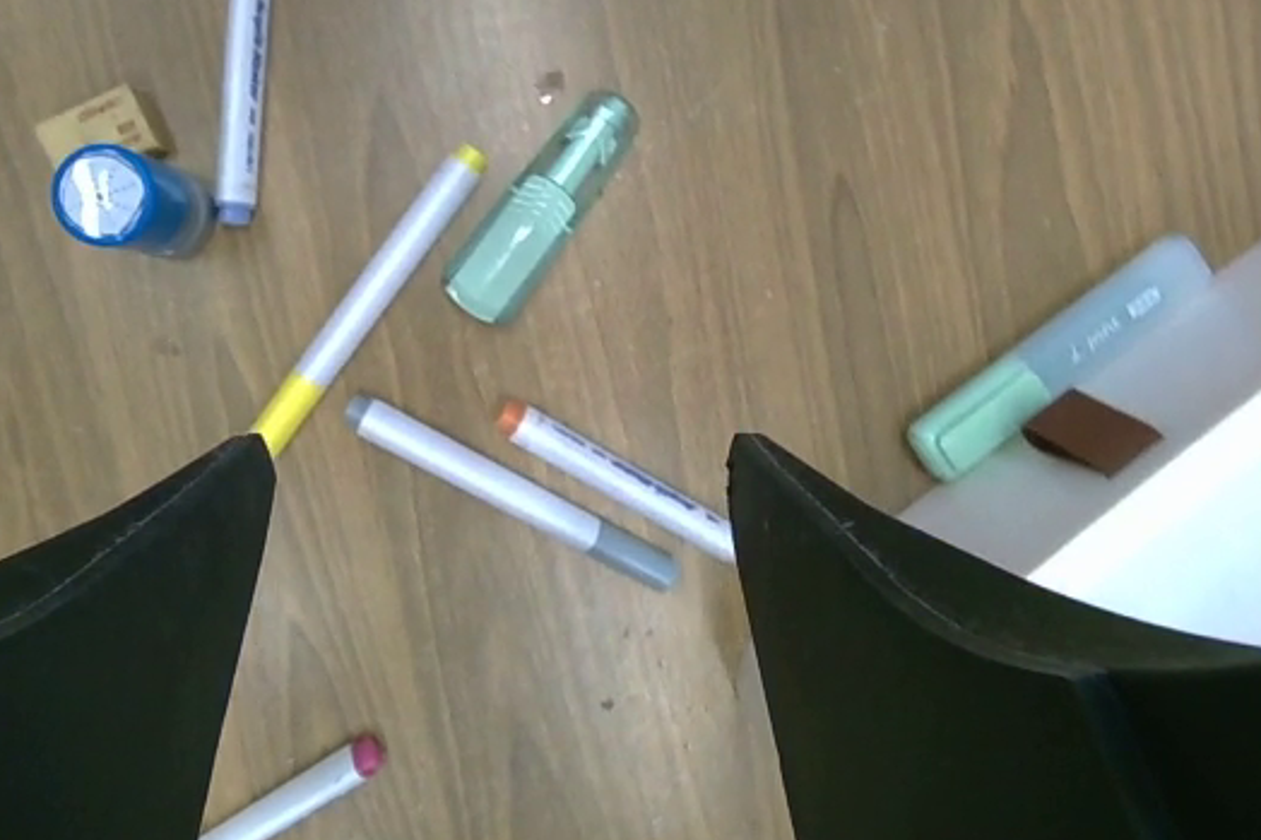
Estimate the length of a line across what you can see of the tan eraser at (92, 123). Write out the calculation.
True size: about 3.5 cm
Edges: (36, 127), (147, 120)
Size in pixels = sqrt((147 - 36)^2 + (127 - 120)^2) = 111 px
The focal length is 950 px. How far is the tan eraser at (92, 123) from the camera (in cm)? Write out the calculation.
Distance from the camera = focal length * true size / size in pixels = 950 * 3.5 / 111 = 30.0 cm
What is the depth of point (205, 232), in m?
0.299
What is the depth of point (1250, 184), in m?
0.335
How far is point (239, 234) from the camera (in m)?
0.311
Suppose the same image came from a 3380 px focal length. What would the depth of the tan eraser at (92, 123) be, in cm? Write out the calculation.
Distance from the camera = focal length * true size / size in pixels = 3380 * 3.5 / 111 = 106.6 cm
